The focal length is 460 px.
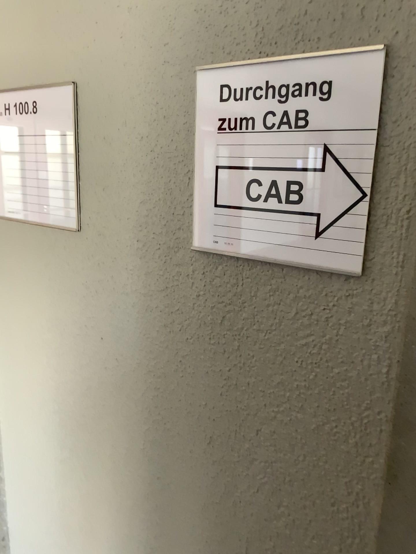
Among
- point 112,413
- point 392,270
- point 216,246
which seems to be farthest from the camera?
point 112,413

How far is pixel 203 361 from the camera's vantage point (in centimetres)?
61

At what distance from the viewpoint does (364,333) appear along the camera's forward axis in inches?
18.7

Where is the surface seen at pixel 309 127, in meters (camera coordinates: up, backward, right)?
(0.15, -0.47, 0.10)

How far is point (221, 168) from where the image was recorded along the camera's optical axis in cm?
54

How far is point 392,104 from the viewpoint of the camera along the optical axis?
0.42m

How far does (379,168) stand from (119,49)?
0.38 m

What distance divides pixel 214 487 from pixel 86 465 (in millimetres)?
277

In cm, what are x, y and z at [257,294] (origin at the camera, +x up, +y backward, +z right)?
(-3, -55, 6)

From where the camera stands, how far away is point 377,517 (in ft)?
1.58

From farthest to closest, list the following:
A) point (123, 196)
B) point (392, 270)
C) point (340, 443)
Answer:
point (123, 196)
point (340, 443)
point (392, 270)

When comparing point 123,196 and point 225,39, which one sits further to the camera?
point 123,196

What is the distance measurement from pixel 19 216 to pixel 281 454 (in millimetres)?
569

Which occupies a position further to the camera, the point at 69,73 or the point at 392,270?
the point at 69,73

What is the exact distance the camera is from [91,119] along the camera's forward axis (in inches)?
26.0

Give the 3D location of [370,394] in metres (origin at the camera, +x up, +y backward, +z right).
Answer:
(-0.13, -0.48, 0.17)

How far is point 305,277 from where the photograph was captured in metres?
0.51

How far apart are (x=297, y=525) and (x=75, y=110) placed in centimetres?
63

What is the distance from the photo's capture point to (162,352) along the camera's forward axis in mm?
648

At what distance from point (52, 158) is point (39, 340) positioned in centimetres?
32

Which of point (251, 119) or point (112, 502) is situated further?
point (112, 502)

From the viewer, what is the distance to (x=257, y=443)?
577 mm

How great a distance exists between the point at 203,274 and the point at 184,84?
0.76ft
